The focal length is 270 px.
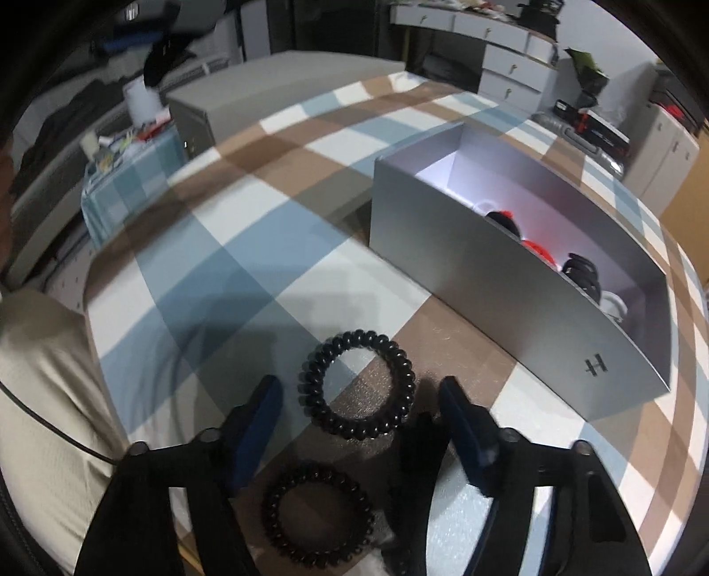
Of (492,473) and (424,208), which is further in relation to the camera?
(424,208)

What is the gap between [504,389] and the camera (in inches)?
4.91

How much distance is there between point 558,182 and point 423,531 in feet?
0.676

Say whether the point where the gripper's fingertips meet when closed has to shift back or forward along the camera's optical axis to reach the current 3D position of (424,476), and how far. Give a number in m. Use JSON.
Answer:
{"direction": "back", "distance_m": 0.031}

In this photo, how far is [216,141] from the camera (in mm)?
255

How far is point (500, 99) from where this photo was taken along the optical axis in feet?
3.148

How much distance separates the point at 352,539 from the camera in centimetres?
8.8

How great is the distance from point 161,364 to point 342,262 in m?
0.125

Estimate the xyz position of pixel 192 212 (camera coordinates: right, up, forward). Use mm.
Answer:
(-141, 79, 184)

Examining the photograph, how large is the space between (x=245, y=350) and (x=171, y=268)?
9.2 cm

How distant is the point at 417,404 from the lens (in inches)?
4.75

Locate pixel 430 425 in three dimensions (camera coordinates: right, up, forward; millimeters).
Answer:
(30, -52, 111)

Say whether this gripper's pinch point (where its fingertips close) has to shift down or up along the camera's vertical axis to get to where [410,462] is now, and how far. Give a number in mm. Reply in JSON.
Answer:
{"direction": "down", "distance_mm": 29}

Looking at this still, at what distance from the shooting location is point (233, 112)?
9.39 inches

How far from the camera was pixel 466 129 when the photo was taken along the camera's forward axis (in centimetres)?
14.8

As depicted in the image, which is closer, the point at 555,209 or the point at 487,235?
the point at 487,235

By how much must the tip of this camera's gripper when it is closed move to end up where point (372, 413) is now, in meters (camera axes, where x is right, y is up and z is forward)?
(0.004, -0.012, -0.010)

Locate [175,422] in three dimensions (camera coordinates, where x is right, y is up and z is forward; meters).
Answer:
(-0.098, -0.060, 0.109)

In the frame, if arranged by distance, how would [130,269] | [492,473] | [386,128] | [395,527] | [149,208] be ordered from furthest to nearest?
[386,128] > [149,208] > [130,269] > [395,527] > [492,473]

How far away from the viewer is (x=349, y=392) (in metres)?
0.124

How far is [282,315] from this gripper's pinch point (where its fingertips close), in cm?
5.6

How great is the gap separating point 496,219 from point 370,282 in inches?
3.02

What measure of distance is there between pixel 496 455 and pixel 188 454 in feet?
0.303

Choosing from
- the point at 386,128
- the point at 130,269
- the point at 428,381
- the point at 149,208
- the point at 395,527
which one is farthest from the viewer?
the point at 386,128

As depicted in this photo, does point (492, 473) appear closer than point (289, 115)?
Yes

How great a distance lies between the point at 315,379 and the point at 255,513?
2.89 inches

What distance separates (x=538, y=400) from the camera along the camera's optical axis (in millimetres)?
121
